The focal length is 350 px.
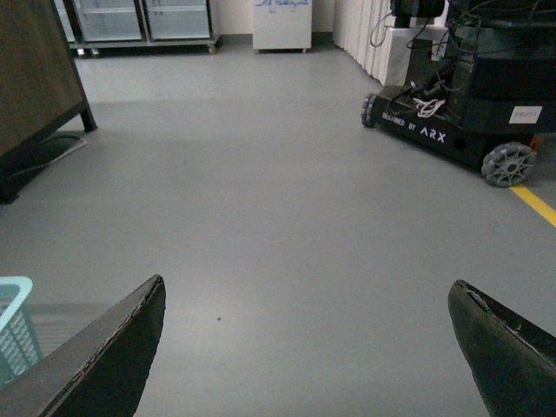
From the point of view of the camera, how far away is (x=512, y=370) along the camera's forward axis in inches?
3.00

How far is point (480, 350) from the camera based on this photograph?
0.281 ft

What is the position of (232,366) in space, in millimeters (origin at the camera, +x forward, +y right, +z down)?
(647, -86, 289)

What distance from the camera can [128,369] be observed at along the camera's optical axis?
7.9 centimetres

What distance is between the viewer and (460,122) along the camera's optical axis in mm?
1057

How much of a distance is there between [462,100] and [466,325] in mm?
1135

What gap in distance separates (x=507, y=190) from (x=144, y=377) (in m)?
1.344

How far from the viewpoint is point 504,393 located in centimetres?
7.9

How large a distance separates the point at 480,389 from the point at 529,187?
1.355 meters

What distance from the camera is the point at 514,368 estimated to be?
76 millimetres

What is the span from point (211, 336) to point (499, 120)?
1007mm

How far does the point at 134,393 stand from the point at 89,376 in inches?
0.81

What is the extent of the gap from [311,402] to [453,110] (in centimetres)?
97.7

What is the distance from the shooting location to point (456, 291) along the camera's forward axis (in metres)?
0.097

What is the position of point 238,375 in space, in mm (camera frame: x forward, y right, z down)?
(633, -73, 300)

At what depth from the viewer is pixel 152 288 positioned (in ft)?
0.296

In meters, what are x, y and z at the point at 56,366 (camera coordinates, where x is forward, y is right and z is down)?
(0.067, -0.043, 0.030)

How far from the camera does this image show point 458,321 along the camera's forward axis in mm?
96
